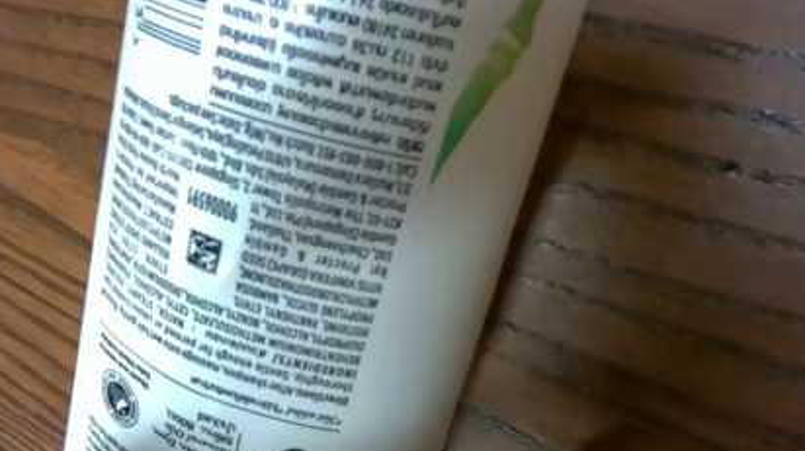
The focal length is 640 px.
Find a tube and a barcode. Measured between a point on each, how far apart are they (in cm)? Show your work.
Tube: at (342, 67), depth ≈ 6.1 cm
Barcode: at (182, 4), depth ≈ 6.2 cm
Gap across the image ≈ 1.7 cm
Depth gap = 6.2 − 6.1 = 0.1 cm
Distance = √(gap across the image² + depth gap²) = √(1.7² + 0.1²) = 1.7 cm
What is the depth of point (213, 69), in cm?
6.3
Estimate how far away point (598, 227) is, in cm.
9.1
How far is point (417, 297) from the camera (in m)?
0.074
